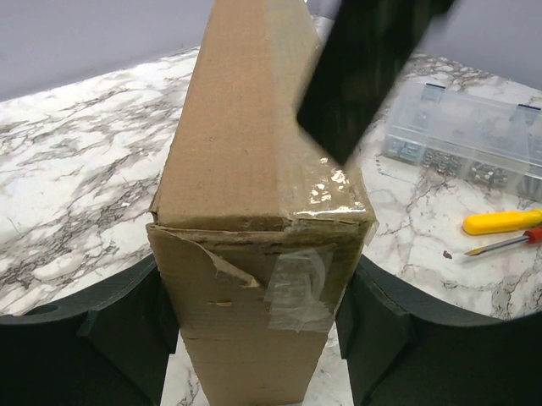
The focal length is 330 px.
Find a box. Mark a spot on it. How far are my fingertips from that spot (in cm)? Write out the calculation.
Where the fingertips would meet: at (258, 249), depth ≈ 14.9 cm
Box: at (260, 227), depth ≈ 9.0 cm
Ahead = object depth - fingertip depth = 9.0 - 14.9 = -5.9 cm
Right of the fingertips ≈ 0.3 cm
Down from the fingertips ≈ -1.3 cm
Straight-line distance = sqrt(ahead^2 + right^2 + down^2) = sqrt((-5.9)^2 + 0.3^2 + (-1.3)^2) = 6.0 cm
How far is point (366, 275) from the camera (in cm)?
10.0
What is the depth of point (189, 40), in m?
0.64
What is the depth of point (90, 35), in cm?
51.5
